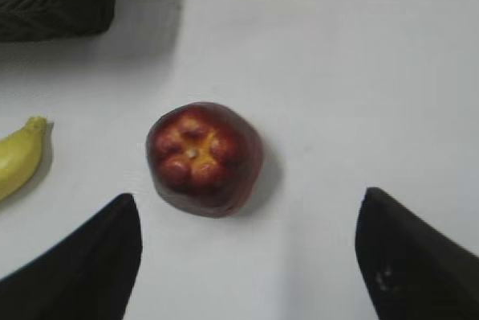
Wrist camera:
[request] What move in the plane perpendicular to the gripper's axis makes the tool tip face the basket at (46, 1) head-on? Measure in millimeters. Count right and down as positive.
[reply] (-105, -54)
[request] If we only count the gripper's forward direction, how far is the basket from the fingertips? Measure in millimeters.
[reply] 125
